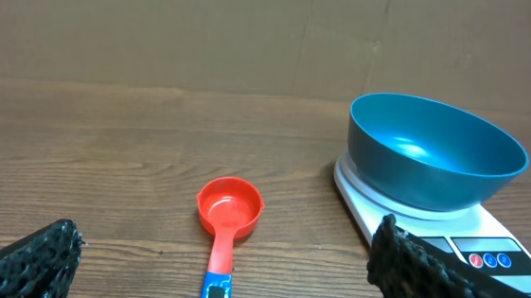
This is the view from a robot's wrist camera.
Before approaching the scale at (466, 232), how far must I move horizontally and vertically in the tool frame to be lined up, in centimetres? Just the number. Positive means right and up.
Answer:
+23.9, -15.8
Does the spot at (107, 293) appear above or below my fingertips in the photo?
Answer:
below
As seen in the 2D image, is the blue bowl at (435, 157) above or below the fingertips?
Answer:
above
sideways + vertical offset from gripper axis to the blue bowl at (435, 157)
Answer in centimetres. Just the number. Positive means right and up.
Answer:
+25.9, -13.0
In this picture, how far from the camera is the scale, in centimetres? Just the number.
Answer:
30.8
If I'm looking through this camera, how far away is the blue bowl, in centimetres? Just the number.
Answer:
38.4
